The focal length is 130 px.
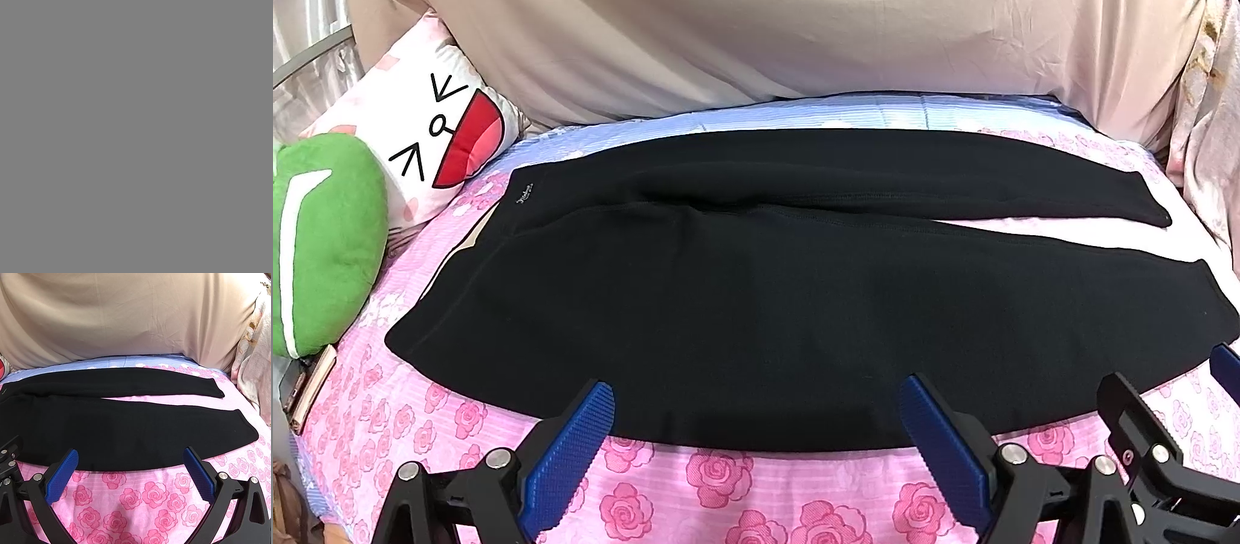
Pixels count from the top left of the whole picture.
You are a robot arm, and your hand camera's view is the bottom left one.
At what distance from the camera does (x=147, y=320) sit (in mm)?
382

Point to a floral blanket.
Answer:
(266, 361)

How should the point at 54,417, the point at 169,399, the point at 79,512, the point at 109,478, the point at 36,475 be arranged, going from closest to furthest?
the point at 36,475, the point at 79,512, the point at 109,478, the point at 54,417, the point at 169,399

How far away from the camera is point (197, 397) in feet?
1.140

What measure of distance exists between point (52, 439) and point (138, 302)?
1.537 feet

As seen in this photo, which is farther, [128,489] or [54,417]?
[54,417]

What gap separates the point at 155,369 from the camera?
42.7 centimetres

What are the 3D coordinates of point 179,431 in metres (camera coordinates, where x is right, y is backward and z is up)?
(0.088, -0.244, -0.045)

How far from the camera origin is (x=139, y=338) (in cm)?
43.9

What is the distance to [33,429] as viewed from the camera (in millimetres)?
217

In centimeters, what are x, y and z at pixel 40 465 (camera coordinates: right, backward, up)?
(-16.4, -16.3, -9.9)

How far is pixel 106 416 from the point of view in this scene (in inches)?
10.39

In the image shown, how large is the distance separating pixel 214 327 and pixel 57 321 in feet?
2.029

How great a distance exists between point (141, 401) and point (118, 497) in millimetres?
216

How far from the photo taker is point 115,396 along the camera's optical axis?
0.316 m

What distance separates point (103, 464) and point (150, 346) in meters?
0.468

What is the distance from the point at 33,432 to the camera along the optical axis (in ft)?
0.689

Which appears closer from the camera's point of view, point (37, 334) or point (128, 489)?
point (128, 489)
